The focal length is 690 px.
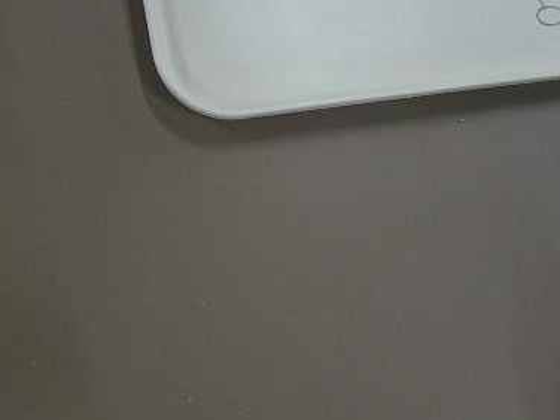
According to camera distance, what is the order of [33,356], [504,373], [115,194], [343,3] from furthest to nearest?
[343,3] → [504,373] → [115,194] → [33,356]

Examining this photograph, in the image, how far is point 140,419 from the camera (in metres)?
0.292

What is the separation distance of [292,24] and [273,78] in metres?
0.032

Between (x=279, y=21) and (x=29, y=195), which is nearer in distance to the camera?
(x=29, y=195)

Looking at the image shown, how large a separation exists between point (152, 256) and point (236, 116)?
7.3cm

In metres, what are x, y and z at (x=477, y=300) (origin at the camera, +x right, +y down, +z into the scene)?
(0.096, 0.044, 0.337)

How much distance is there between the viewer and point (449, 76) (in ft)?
1.178

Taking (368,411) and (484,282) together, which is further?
(484,282)

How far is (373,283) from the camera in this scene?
1.072 ft

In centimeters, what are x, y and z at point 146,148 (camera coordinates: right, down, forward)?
(-6.0, -2.8, 31.6)

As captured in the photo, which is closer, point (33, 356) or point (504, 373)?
point (33, 356)

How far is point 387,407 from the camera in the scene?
1.035ft

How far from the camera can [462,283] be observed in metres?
0.337

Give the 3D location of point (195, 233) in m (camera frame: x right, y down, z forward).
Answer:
(-0.037, 0.010, 0.313)

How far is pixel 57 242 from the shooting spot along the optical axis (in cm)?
29.9

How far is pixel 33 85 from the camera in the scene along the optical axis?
0.310 metres

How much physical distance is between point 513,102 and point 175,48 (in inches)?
7.16

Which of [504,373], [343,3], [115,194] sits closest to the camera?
[115,194]

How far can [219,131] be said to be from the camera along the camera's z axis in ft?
1.067

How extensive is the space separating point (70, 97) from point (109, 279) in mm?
83

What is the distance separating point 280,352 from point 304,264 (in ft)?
0.133

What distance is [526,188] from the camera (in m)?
0.357

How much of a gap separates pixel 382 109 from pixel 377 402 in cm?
14.1
